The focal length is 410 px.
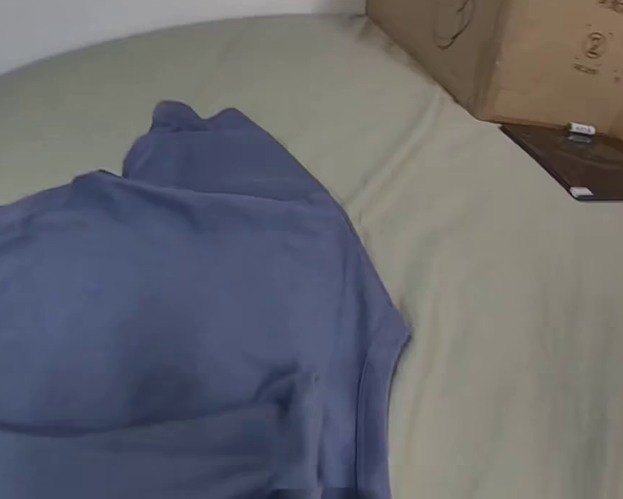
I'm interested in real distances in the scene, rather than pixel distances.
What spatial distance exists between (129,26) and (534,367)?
103.0cm

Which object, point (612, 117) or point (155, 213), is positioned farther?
point (612, 117)

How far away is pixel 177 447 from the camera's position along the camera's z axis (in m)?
0.19

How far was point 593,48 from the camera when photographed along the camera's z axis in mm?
422

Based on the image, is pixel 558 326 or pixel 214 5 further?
pixel 214 5

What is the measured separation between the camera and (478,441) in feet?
0.66

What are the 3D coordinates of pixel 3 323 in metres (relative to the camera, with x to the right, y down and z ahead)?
(-0.242, 0.047, 0.256)

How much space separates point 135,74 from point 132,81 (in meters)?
0.03

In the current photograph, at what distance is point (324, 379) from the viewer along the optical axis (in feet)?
0.75

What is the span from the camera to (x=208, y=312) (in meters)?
0.26

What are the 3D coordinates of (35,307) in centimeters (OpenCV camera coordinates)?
(-21.4, 3.6, 26.7)

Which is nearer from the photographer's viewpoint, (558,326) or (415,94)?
(558,326)

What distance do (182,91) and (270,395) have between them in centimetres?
46.5

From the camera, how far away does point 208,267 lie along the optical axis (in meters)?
0.29

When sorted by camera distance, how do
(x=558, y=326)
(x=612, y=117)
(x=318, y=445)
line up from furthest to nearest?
(x=612, y=117)
(x=558, y=326)
(x=318, y=445)

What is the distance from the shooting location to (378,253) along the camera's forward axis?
0.31 m

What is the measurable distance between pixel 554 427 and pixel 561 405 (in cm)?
1.8

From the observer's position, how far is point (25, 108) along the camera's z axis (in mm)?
566

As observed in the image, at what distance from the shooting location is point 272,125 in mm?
450

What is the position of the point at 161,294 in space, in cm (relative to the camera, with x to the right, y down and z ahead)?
(-10.5, 2.9, 27.1)

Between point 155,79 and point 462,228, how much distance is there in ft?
1.65

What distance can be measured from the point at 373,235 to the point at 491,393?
0.15m

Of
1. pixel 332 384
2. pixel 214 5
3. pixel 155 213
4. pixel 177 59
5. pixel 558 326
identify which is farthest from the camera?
pixel 214 5
